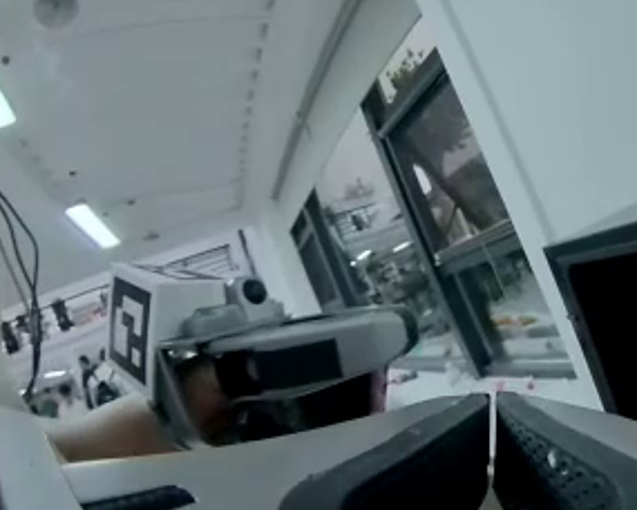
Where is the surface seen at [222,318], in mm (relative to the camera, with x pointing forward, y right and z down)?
(212, -56, 36)

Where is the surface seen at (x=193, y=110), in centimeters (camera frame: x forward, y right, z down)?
(278.7, -104.9, -108.5)

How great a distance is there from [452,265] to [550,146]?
1.01 m

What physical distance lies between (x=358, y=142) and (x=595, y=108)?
164.3 cm

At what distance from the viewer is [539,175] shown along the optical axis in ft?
2.31

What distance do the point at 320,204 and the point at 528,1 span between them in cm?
253.3

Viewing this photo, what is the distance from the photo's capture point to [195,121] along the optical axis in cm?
292.9

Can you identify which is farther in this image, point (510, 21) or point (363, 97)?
point (363, 97)

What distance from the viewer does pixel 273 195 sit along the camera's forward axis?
420.6 centimetres

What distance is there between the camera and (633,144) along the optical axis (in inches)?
17.57

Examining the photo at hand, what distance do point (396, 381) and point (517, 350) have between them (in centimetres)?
109.7

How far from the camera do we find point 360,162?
6.992ft

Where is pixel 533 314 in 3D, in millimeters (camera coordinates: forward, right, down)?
(1275, 908, 284)

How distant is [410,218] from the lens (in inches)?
68.95

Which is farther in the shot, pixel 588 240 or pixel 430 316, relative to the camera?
pixel 430 316

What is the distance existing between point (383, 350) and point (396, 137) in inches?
70.51

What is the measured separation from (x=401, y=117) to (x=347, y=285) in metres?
1.88

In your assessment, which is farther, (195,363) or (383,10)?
(383,10)

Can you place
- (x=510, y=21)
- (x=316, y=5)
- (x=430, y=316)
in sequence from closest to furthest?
(x=510, y=21) < (x=316, y=5) < (x=430, y=316)

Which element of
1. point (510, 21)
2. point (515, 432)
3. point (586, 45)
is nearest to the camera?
point (515, 432)

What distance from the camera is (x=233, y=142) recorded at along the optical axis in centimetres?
343.8

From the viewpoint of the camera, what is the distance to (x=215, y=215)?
4781 mm

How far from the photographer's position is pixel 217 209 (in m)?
4.71
